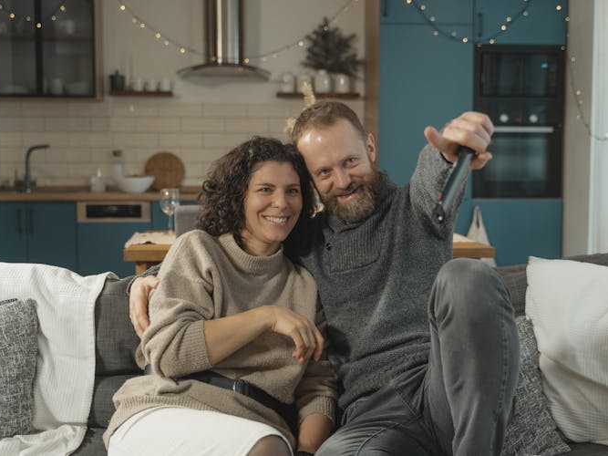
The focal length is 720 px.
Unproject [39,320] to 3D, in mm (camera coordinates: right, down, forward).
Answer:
(-737, 258, 2014)

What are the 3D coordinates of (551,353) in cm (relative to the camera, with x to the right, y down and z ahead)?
(67, 34, 195)

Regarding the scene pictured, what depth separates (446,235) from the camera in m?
1.88

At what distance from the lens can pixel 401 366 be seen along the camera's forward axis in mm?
1772

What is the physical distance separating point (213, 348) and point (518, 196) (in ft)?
12.7

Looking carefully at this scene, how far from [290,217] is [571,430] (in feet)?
3.08

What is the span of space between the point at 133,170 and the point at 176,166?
332 mm

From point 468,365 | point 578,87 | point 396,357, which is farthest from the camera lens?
point 578,87

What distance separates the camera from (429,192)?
1.75 metres

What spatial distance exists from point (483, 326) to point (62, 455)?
1.14 m

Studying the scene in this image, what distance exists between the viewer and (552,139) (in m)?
5.02

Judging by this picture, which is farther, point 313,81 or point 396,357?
point 313,81

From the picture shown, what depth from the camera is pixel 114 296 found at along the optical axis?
2.05 m

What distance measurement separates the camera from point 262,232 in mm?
1864

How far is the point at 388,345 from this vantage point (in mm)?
1808

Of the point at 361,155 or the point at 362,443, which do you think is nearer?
the point at 362,443

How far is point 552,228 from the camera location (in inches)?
200

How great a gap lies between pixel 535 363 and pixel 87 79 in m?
4.22

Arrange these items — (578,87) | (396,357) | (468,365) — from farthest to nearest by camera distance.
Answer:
(578,87) → (396,357) → (468,365)

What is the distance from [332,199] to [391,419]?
61cm

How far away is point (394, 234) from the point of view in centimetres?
189

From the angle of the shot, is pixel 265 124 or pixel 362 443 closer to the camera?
pixel 362 443

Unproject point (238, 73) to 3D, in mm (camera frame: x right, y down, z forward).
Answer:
(-499, -1175, 5472)
